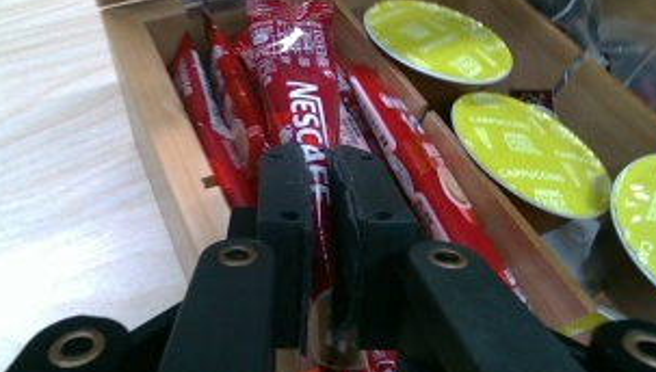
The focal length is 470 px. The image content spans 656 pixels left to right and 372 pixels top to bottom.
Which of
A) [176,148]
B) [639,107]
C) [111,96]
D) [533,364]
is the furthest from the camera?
[111,96]

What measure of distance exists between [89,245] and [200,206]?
0.092 m

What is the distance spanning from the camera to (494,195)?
13.2cm

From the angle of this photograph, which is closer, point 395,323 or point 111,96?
point 395,323

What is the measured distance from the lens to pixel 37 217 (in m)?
0.183

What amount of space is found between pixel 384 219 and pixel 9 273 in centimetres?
16.1

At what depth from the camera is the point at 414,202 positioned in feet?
0.427

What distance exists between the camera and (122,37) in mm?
144

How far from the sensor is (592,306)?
0.121 m

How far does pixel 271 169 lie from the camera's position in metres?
0.091

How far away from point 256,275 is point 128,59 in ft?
0.340

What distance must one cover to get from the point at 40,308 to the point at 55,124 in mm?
89

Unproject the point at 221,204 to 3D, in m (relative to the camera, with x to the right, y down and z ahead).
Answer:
(-0.027, 0.005, 0.118)

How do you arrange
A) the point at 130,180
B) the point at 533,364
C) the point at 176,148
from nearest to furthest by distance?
the point at 533,364, the point at 176,148, the point at 130,180

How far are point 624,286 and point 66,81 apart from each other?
24.1cm

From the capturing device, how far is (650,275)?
124 mm

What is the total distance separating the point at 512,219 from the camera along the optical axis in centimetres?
13.0

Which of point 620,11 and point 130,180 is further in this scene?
point 620,11

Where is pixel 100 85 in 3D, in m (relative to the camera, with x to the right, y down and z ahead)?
(-0.115, -0.051, 0.224)

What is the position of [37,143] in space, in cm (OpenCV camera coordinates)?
(-13.3, -1.9, 20.1)

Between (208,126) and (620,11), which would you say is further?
(620,11)

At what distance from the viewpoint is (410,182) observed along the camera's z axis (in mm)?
131

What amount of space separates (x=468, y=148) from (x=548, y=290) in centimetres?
4.2
